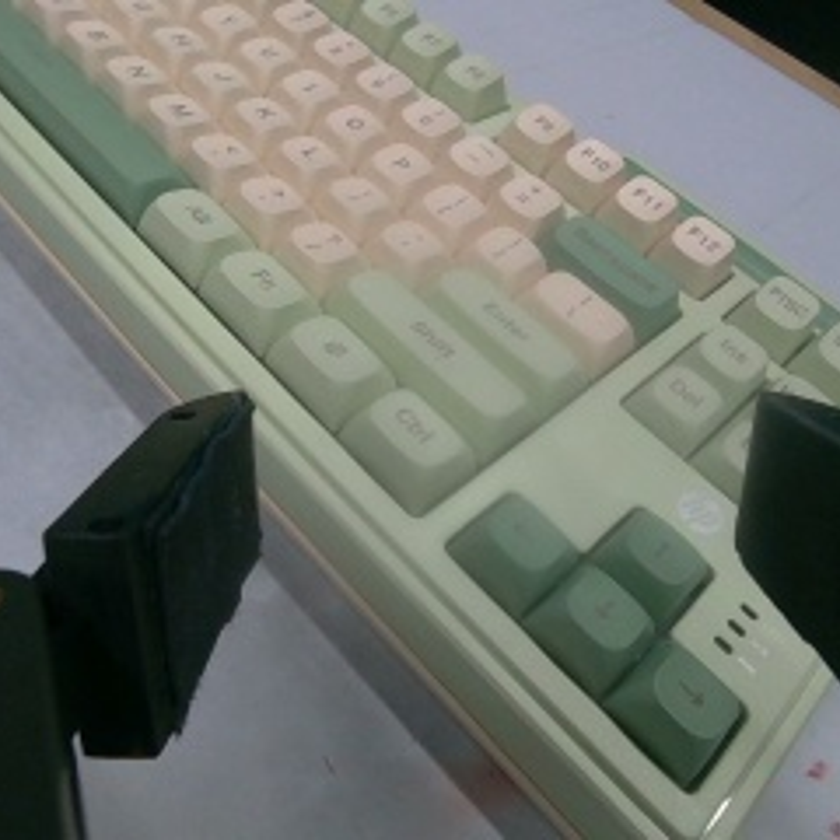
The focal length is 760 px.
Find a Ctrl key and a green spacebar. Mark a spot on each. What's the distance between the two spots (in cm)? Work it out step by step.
Ctrl key: pixel (397, 435), depth ≈ 14.4 cm
Green spacebar: pixel (71, 113), depth ≈ 18.0 cm
Offset in the image plane ≈ 11.0 cm
Depth offset = 18.0 - 14.4 = 3.6 cm
Distance = √(offset in the image plane² + depth offset²) = √(11.0² + 3.6²) = 11.6 cm
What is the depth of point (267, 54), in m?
0.215
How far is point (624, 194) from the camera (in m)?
0.203
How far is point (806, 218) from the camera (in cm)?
30.6
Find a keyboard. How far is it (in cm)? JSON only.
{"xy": [362, 243], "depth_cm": 18.0}
